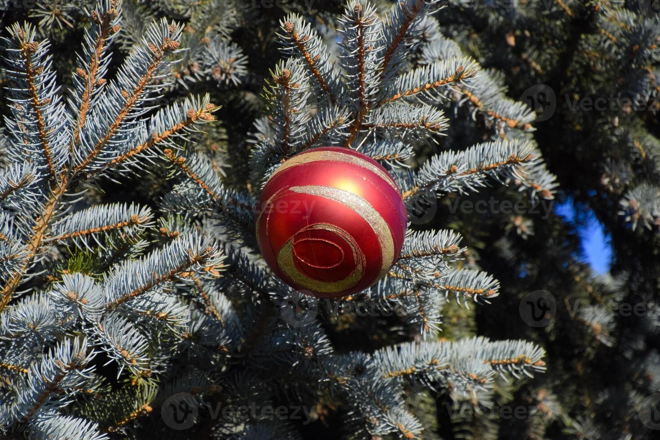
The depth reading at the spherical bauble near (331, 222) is 61.1 centimeters.
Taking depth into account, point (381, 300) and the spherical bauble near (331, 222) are 13.3 centimeters apart.
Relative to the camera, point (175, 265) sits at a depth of 62.0 centimeters.
